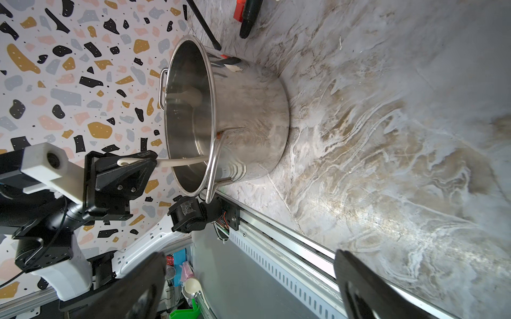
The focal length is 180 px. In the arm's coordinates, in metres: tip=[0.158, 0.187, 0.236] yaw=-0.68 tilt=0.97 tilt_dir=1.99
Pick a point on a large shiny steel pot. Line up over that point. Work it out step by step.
Large shiny steel pot: at (224, 101)
Spot straight below the gripper: (390, 192)
Error right in the image ≈ -0.150 m
Error up in the image ≈ 0.110 m
Image right, in the arm's axes = (cos(yaw), sin(yaw)) = (cos(-0.68), sin(-0.68)) = (0.778, -0.629)
Image up, in the arm's axes = (-sin(yaw), cos(yaw)) = (0.629, 0.778)
Move = error right × image right + error up × image up = -0.150 × (0.778, -0.629) + 0.110 × (0.629, 0.778) = (-0.048, 0.180) m
Target = tip + move = (0.158, 0.187) + (-0.048, 0.180) = (0.110, 0.367) m
Distance to move = √((-0.048)² + 0.180²) = 0.186 m
Already lined up (within 0.02 m)? 0.186 ≥ 0.02, so no
